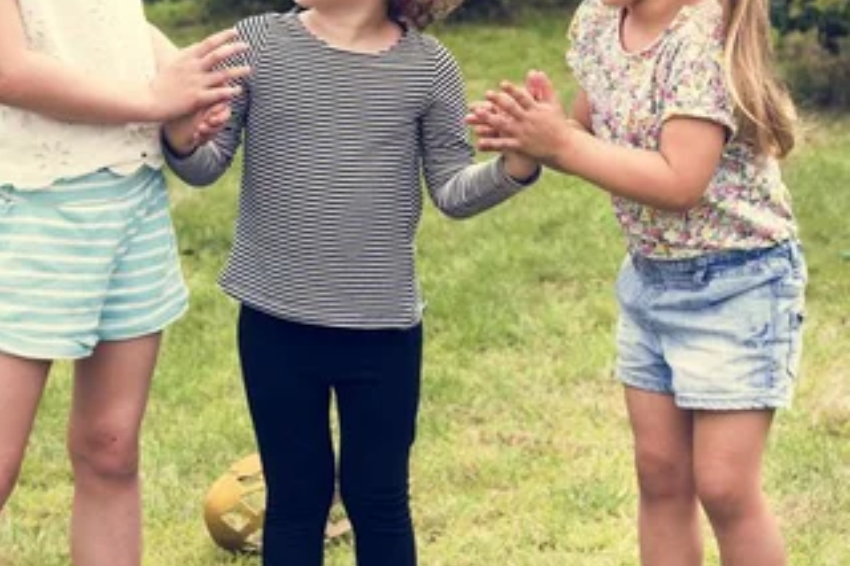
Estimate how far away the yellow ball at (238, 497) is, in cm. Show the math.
Edges: (250, 454), (250, 555)
True span ~ 20.0 cm
Apparent span = 555 - 454 = 101 px
Focal length ~ 1980 px
Depth = focal length * true span / apparent span = 1980 * 20.0 / 101 = 392.1 cm
